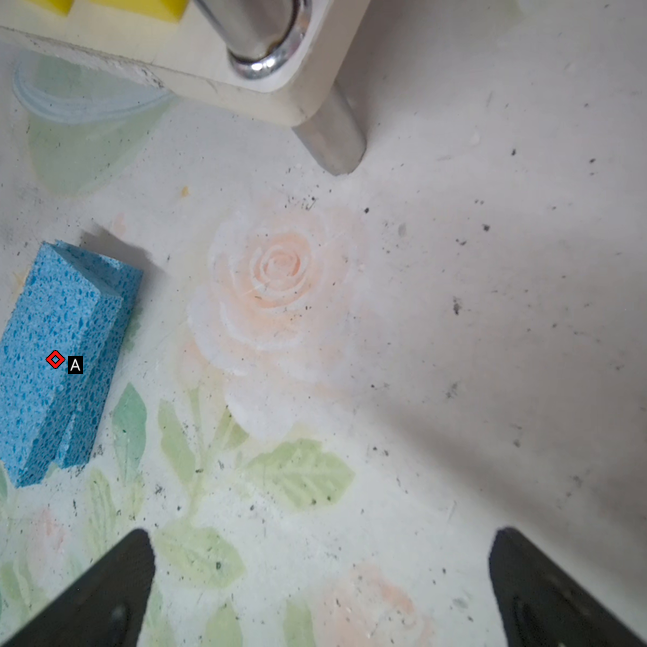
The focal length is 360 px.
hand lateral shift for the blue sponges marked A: Left: 0.149 m
